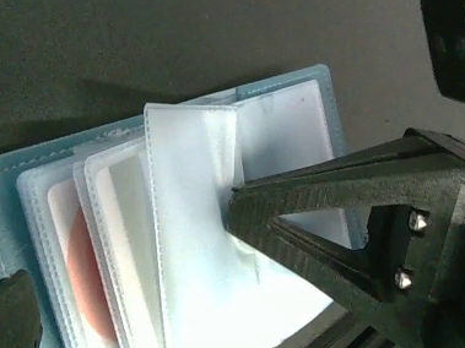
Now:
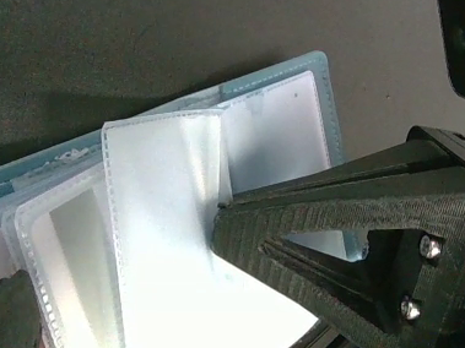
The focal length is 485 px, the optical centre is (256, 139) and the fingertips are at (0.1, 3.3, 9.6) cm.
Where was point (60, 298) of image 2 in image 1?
[116, 244]
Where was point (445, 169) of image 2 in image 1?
[430, 155]
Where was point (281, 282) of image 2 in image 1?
[287, 257]
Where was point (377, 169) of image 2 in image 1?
[371, 158]
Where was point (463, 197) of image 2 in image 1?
[443, 174]
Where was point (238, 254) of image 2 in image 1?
[249, 232]
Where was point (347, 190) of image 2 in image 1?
[344, 174]
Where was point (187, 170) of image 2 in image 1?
[207, 156]
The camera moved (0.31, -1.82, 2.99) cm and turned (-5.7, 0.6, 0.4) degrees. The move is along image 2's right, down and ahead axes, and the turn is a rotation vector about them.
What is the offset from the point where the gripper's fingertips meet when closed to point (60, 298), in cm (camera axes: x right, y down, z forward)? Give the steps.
Same point in image 1: (116, 244)
Lens distortion: small
With the camera's turn undone = (116, 244) rotated by (5.7, -0.6, -0.4) degrees = (113, 196)
Shift in y = 196 − 298 = -102 px
Pixels from centre = 196 − 139 = 57 px
Depth = (focal length × move down − pixels from centre × move ahead) / shift = (485 × (-1.82) − 57 × 2.99) / (-102) = (-882.7 − 170.43) / (-102) = -1053.13 / (-102) = 10.3 cm
Right of the camera = (x − centre x) × depth / focal length = (60 − 256) × 10.3 / 485 = -4.2 cm
Down from the camera = (y − centre y) × depth / focal length = (298 − 139) × 10.3 / 485 = 3.4 cm
Offset = (right, down, depth) − fingertips = (-4.2, 3.4, 10.3) − (0.1, 3.3, 9.6) = (-4.3, 0.1, 0.7) cm
Between the fingers? maybe
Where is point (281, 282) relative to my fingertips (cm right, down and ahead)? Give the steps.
Same point in image 1: (287, 257)
Lens distortion: small
With the camera's turn undone = (287, 257) rotated by (5.7, -0.6, -0.4) degrees = (282, 207)
Shift in y = 207 − 282 = -75 px
Pixels from centre = 207 − 139 = 68 px
Depth = (focal length × move down − pixels from centre × move ahead) / shift = (485 × (-1.82) − 68 × 2.99) / (-75) = (-882.7 − 203.32) / (-75) = -1086.02 / (-75) = 14.5 cm
Right of the camera = (x − centre x) × depth / focal length = (281 − 256) × 14.5 / 485 = 0.7 cm
Down from the camera = (y − centre y) × depth / focal length = (282 − 139) × 14.5 / 485 = 4.3 cm
Offset = (right, down, depth) − fingertips = (0.7, 4.3, 14.5) − (0.1, 3.3, 9.6) = (0.6, 1.0, 4.9) cm
Between the fingers? no
